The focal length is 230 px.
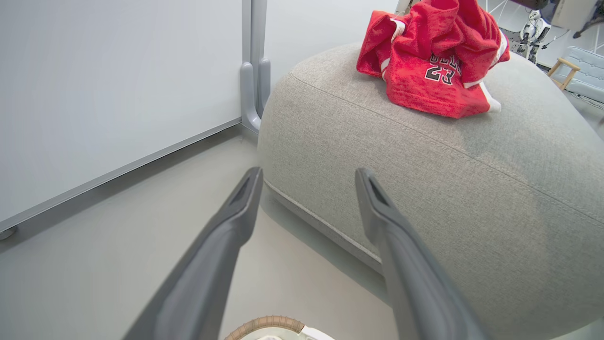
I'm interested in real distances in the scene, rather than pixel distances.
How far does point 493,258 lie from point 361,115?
0.237 m

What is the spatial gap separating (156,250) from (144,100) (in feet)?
0.989

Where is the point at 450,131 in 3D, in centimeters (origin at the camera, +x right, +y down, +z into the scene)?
(18.3, -3.9, 28.0)

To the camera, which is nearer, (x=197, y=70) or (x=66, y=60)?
(x=66, y=60)

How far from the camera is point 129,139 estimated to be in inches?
18.40

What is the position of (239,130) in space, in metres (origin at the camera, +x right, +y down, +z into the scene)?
(-0.211, -0.108, 0.778)

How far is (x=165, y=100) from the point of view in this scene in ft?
1.609

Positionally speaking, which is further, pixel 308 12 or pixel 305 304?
pixel 308 12

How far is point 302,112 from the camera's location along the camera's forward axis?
0.350 metres

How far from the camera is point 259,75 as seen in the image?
67.2 cm

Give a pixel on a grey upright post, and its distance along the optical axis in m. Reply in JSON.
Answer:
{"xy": [253, 71], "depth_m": 0.632}

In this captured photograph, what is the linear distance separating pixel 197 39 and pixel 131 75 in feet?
0.504

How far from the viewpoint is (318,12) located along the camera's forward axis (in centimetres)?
74.8

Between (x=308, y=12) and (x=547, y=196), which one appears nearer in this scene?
(x=547, y=196)

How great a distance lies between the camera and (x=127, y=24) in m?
0.369

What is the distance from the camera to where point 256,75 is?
670 millimetres

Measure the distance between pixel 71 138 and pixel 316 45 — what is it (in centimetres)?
75.4

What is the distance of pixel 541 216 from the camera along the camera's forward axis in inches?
9.31
